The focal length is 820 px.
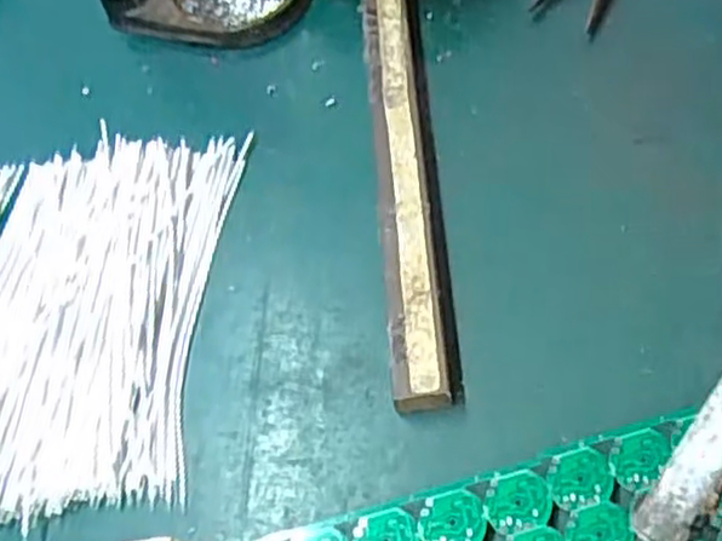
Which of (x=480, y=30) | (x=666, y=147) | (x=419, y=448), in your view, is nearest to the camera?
(x=419, y=448)

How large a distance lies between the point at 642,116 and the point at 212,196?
185 mm

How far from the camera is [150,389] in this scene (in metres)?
0.307

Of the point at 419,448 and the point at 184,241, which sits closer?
the point at 419,448

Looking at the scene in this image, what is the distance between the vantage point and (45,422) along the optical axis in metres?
0.302

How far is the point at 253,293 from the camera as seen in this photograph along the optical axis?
12.87 inches

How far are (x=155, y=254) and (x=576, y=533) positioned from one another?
0.189 m

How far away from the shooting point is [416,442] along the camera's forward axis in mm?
288

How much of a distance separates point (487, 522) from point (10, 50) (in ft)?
1.022

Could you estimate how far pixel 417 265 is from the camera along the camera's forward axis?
0.995ft

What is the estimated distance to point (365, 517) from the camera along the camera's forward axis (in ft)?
0.887

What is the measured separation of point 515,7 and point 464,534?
0.791 ft

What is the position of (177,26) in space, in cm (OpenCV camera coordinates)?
(-8.3, -11.3, 39.3)

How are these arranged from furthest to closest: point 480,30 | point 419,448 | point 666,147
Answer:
point 480,30
point 666,147
point 419,448

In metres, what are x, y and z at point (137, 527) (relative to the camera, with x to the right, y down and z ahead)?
(-0.074, 0.087, 0.291)

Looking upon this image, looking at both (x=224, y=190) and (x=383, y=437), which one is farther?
(x=224, y=190)

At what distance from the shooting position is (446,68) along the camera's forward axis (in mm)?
368

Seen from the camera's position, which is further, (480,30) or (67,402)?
(480,30)

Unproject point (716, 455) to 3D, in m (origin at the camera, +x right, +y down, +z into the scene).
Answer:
(0.088, 0.046, 0.191)

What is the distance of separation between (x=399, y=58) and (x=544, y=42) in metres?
0.069

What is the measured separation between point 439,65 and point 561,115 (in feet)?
0.204

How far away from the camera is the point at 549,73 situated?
355 mm

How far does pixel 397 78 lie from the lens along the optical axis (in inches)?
13.72
